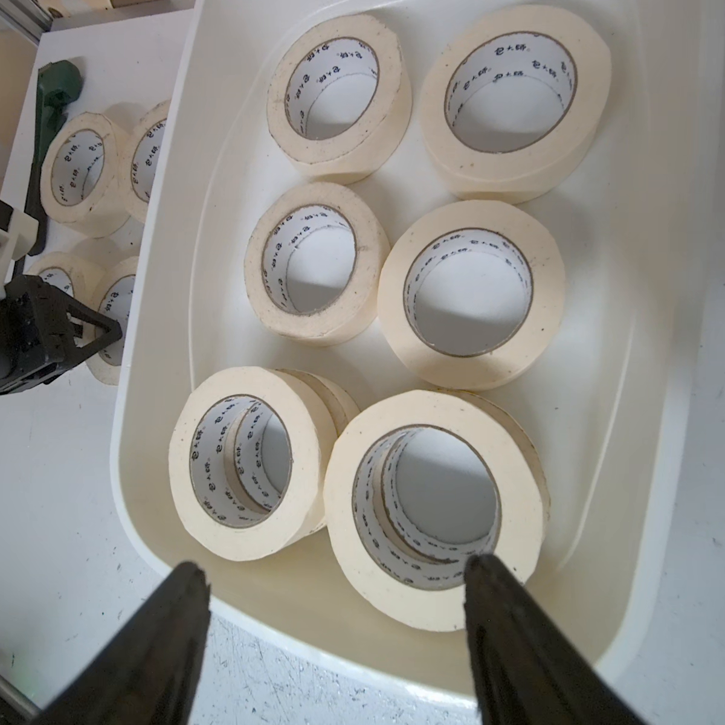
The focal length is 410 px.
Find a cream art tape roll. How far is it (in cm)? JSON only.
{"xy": [515, 92], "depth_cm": 30.1}
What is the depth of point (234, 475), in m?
0.31
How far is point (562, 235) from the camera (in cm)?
28.0
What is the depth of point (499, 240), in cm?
26.6
